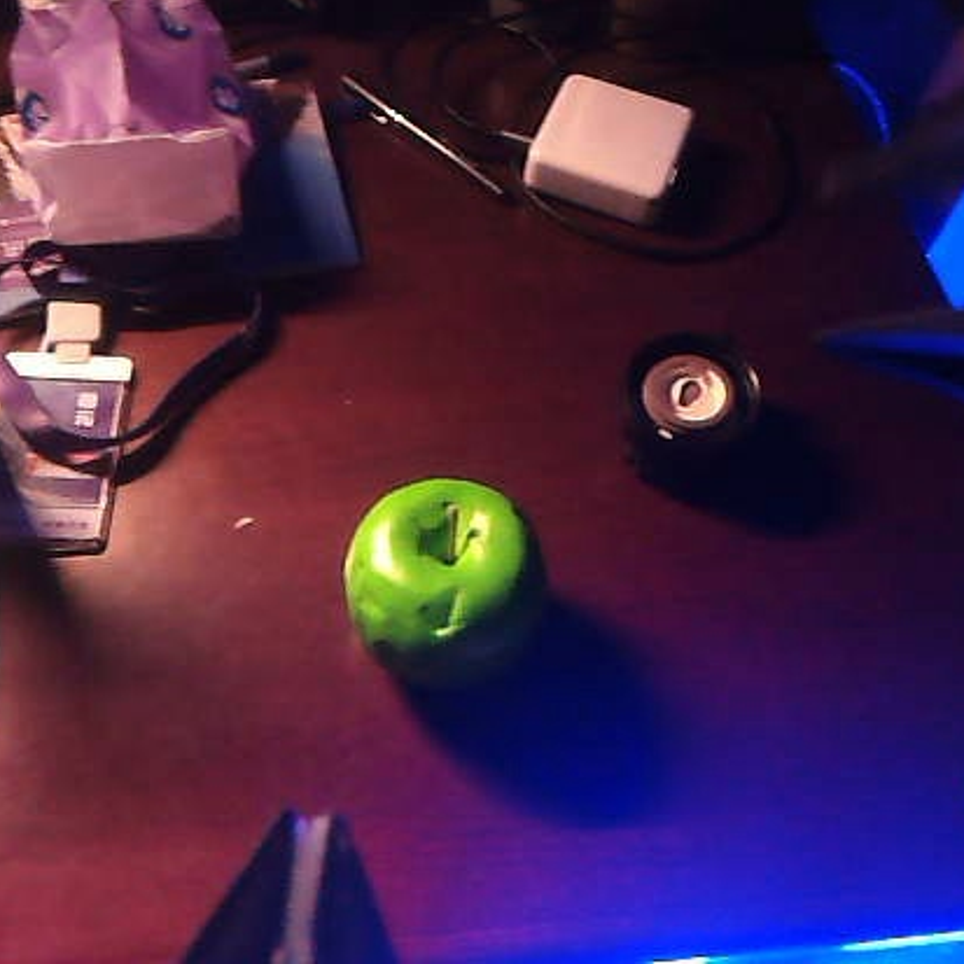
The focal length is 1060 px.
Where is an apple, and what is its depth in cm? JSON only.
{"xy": [444, 582], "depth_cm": 39.5}
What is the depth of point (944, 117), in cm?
40.0
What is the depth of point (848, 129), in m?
0.654
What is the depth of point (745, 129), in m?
0.651
